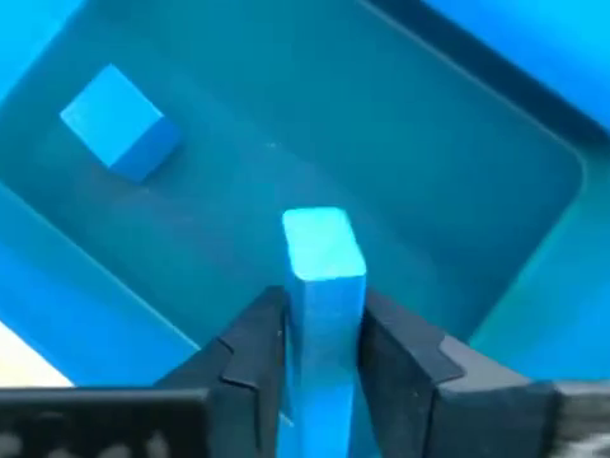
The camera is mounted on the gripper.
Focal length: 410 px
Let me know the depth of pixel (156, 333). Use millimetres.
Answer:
166 mm
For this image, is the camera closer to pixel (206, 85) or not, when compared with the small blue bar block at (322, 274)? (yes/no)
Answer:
no
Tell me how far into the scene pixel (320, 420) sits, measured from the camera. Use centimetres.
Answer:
9.8 cm
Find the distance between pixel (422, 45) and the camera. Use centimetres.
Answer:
19.7 cm
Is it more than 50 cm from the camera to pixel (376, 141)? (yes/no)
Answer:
no
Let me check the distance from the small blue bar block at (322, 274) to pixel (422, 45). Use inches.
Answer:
6.3 in
